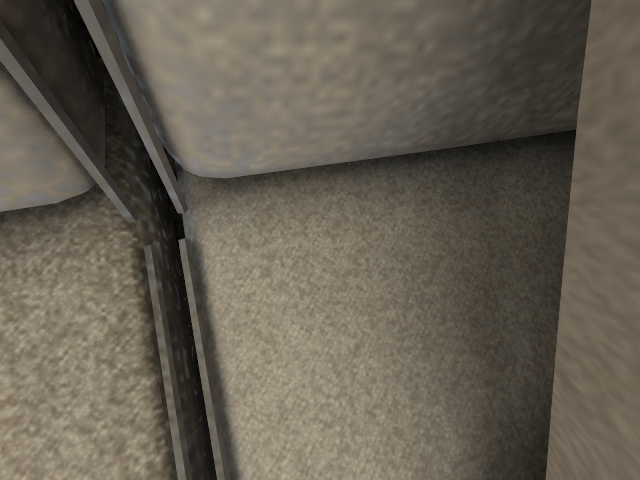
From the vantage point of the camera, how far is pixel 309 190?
21.3 cm

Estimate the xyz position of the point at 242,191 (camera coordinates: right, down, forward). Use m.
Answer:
(-0.050, -0.032, 0.205)

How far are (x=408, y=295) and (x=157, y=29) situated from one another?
182 mm

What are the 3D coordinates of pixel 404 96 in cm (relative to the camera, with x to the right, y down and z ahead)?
(4.2, -7.1, 15.5)

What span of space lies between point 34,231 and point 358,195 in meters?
0.19

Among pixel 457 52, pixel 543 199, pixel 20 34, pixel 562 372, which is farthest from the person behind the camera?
pixel 543 199

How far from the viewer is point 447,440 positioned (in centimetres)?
18.2

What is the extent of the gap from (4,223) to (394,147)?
0.22 meters

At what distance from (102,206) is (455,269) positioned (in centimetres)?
22.7

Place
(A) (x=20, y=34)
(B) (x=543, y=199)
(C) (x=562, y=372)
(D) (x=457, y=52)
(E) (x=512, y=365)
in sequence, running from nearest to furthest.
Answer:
(C) (x=562, y=372), (A) (x=20, y=34), (D) (x=457, y=52), (E) (x=512, y=365), (B) (x=543, y=199)

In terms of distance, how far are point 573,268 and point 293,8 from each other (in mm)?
113

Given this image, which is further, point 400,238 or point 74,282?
point 400,238

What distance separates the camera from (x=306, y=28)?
112mm

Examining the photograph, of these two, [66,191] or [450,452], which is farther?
[450,452]

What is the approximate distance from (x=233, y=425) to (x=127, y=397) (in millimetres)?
58

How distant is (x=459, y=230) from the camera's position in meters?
0.22

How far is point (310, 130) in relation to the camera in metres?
0.16

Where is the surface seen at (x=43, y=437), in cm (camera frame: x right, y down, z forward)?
(-13.2, 9.4, 15.0)

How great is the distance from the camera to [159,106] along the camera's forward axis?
131 mm

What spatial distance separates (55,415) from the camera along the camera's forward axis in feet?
0.50

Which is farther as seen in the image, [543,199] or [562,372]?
[543,199]

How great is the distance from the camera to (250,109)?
0.14 metres

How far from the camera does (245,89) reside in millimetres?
127
